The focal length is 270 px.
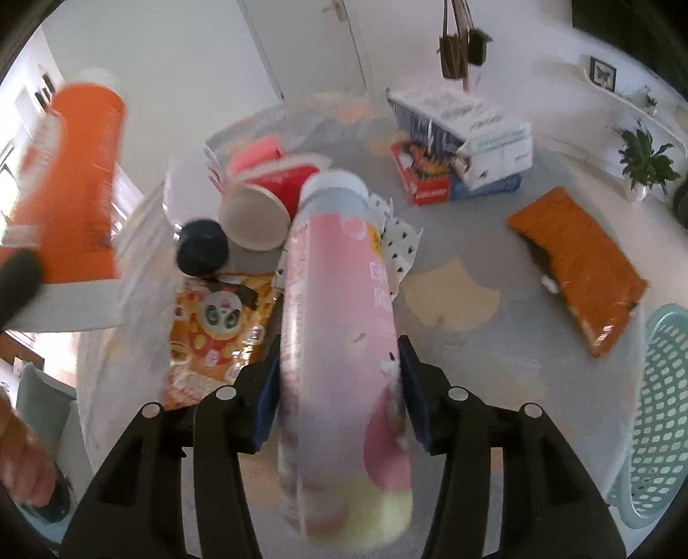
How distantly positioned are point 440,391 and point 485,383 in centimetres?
4.6

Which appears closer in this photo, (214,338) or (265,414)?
(265,414)

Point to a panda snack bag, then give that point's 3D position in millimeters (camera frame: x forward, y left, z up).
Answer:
(214, 326), at (156, 84, -31)

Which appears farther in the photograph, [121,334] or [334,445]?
[121,334]

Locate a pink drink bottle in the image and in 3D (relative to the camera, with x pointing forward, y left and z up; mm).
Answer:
[340,344], at (98, 1, -25)

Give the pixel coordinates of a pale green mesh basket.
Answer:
(661, 408)

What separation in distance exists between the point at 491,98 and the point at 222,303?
178.5 cm

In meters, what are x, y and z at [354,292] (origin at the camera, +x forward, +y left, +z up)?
(0.113, -0.004, -0.005)

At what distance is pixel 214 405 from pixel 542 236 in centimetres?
19.3

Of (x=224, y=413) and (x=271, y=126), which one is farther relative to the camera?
(x=271, y=126)

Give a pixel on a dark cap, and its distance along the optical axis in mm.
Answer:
[202,247], 153 mm

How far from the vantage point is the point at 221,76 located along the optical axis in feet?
4.361

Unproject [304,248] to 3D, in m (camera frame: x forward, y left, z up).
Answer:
(0.128, 0.019, 0.015)

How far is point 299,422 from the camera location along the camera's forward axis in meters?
0.084

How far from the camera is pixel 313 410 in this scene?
0.084 meters

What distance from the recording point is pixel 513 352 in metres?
0.114

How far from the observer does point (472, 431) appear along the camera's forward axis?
6.2 cm

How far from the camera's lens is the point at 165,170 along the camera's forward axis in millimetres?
1395

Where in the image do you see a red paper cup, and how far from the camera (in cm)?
(266, 198), 14.8 cm

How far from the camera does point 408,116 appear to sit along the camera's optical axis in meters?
0.172

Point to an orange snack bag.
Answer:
[581, 266]

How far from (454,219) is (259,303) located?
139mm

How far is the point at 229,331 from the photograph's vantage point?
0.501 ft
